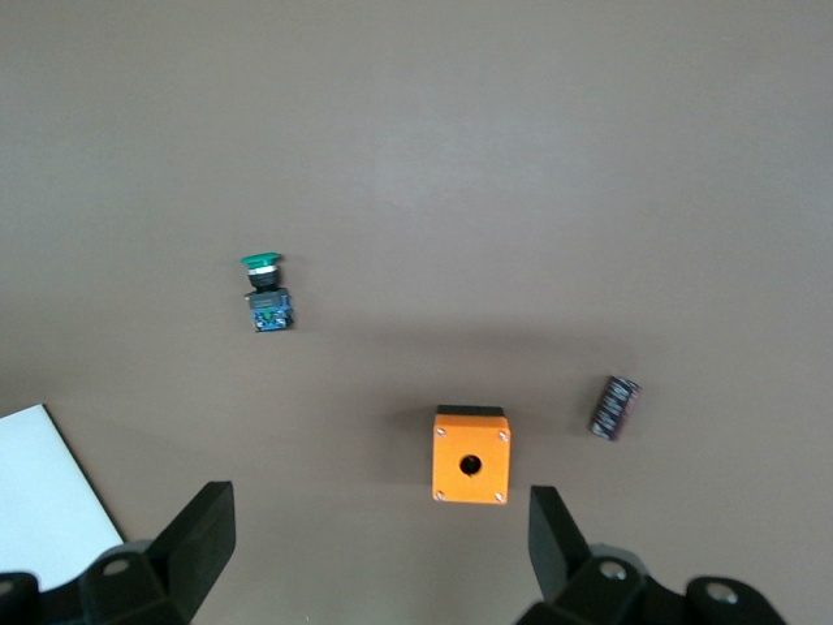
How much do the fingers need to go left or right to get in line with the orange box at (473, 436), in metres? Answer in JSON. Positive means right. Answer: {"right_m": 0.07}
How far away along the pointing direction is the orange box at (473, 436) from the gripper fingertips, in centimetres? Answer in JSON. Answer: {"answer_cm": 31}
